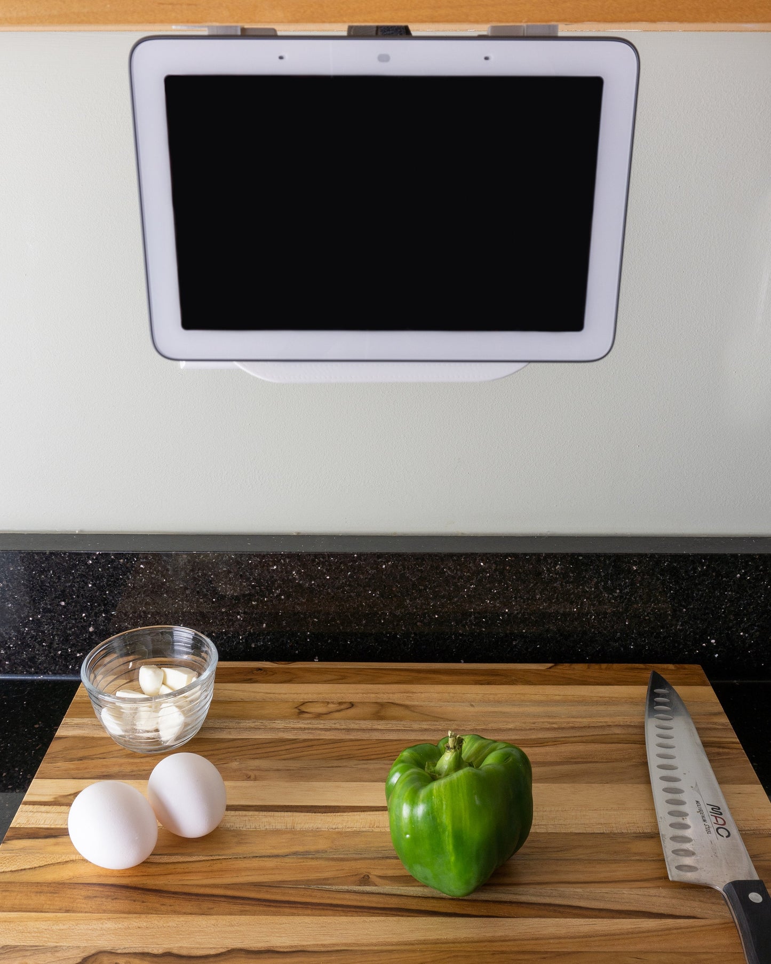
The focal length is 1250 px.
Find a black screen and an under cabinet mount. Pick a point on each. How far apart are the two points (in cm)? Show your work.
Black screen: pixel (382, 199), depth ≈ 45.2 cm
Under cabinet mount: pixel (394, 29), depth ≈ 46.3 cm
Difference in the image plane ≈ 6.6 cm
Depth difference = 46.3 - 45.2 = 1.1 cm
Total distance = √(difference in the image plane² + depth difference²) = √(6.6² + 1.1²) = 6.7 cm
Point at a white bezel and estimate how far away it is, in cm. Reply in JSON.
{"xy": [420, 64], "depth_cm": 44.2}
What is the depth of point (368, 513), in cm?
64.9
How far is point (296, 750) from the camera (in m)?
0.561
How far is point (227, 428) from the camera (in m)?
0.633
